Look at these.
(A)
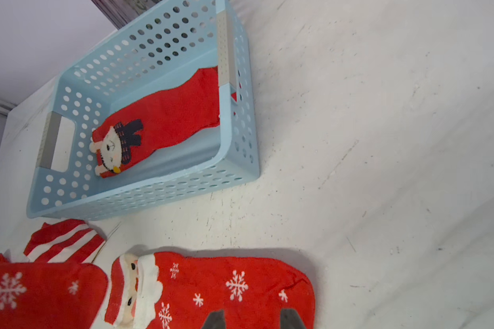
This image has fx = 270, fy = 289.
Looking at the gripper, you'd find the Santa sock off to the left in this shot.
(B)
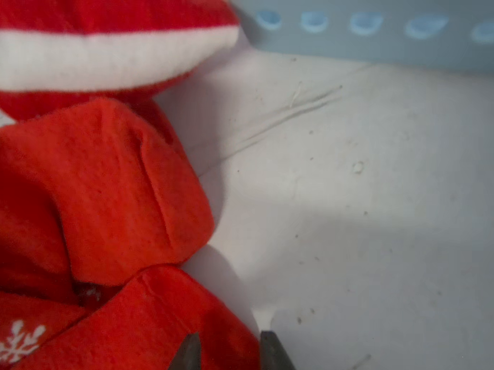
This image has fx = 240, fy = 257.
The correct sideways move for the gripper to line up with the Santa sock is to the left.
